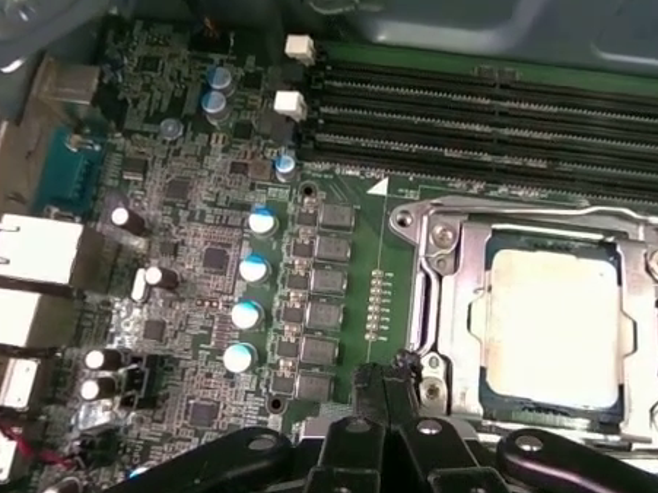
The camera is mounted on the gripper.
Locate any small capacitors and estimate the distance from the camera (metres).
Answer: x=248, y=273, 0.176 m
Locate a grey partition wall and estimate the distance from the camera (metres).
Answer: Not in view
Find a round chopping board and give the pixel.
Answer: Not in frame
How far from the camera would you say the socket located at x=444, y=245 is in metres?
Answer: ~0.182 m
